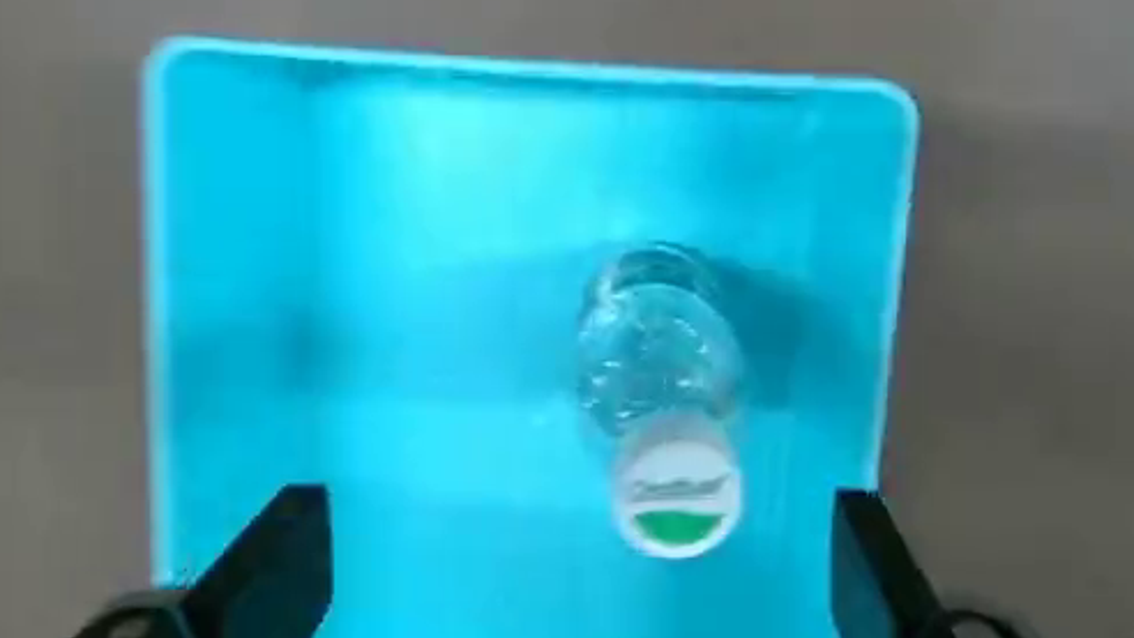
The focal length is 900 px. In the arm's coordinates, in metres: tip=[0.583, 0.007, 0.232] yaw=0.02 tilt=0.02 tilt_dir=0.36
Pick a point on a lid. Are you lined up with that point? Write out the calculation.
Lid: at (678, 477)
Going straight down, the gripper lands at: (612, 285)
Offset right in the image ≈ 0.019 m
Offset up in the image ≈ -0.018 m
Image right, in the arm's axes = (cos(yaw), sin(yaw)) = (cos(0.02), sin(0.02)) = (1.000, 0.020)
Image up, in the arm's axes = (-sin(yaw), cos(yaw)) = (-0.020, 1.000)
Move = offset right × image right + offset up × image up = 0.019 × (1.000, 0.020) + (-0.018) × (-0.020, 1.000) = (0.019, -0.018) m
New position = tip + move = (0.583, 0.007) + (0.019, -0.018) = (0.602, -0.011) m
Distance to move = √(0.019² + (-0.018)²) = 0.026 m
Lined up (within 0.02 m)? 0.026 ≥ 0.02, so no
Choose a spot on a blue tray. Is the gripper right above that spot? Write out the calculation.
Blue tray: at (381, 226)
Going straight down, the gripper lands at: (612, 285)
Offset right in the image ≈ -0.101 m
Offset up in the image ≈ 0.018 m
Image right, in the arm's axes = (cos(yaw), sin(yaw)) = (cos(0.02), sin(0.02)) = (1.000, 0.020)
Image up, in the arm's axes = (-sin(yaw), cos(yaw)) = (-0.020, 1.000)
Move = offset right × image right + offset up × image up = -0.101 × (1.000, 0.020) + 0.018 × (-0.020, 1.000) = (-0.101, 0.016) m
New position = tip + move = (0.583, 0.007) + (-0.101, 0.016) = (0.482, 0.023) m
Distance to move = √((-0.101)² + 0.016²) = 0.102 m
Lined up (within 0.02 m)? 0.102 ≥ 0.02, so no
